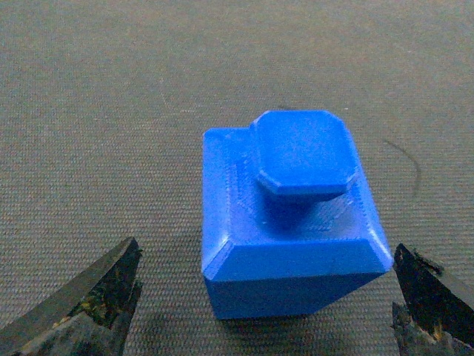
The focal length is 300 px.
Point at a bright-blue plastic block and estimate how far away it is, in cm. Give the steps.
Pixel: (293, 237)
Opposite edges: (203, 238), (369, 187)
Apparent size = √((369 − 203)² + (238 − 187)²) = 174 px
True size ≈ 4.6 cm
Depth = focal length × true size ÷ apparent size = 300 × 4.6 ÷ 174 = 7.9 cm
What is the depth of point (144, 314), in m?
0.13
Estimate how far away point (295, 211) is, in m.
0.07
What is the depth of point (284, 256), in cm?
7.2
